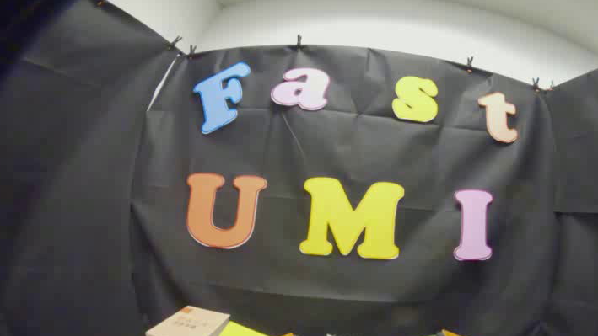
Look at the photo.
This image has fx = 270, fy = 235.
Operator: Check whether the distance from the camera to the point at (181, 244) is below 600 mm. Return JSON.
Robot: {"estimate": false}
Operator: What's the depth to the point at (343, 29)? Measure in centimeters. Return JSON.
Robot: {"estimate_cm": 121}
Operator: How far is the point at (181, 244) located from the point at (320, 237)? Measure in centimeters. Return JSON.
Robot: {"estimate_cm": 57}
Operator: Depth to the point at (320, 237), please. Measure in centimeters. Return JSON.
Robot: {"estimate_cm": 92}
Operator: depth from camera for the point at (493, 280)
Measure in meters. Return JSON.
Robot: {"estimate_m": 0.76}
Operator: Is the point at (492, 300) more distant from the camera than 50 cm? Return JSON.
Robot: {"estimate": true}
